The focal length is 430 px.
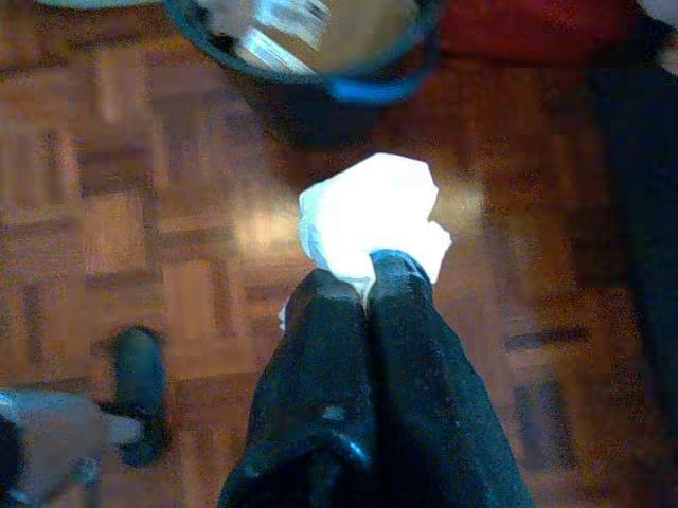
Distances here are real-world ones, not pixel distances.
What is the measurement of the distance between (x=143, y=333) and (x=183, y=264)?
119mm

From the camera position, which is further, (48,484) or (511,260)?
(511,260)

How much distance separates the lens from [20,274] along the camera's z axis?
66.2cm

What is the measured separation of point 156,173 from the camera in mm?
677

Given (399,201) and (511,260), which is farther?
(511,260)

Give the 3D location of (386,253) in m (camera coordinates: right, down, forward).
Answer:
(0.010, 0.000, 0.089)

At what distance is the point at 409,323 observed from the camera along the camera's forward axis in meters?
0.07

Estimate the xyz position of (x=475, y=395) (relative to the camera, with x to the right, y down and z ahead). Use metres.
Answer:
(0.020, 0.021, 0.061)

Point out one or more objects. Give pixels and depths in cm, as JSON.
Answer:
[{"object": "crumpled white paper wad", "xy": [369, 217], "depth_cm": 9.0}]

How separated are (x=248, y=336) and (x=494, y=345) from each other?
374 millimetres

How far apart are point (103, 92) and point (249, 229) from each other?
0.34 m

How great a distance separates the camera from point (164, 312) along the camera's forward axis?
0.65 meters

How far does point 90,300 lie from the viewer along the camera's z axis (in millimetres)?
655

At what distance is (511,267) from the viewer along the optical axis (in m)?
0.66

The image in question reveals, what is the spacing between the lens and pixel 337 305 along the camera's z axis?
0.229 ft

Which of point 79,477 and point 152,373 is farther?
point 152,373

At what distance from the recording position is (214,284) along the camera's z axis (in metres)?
0.65

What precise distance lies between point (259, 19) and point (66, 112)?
40.0cm
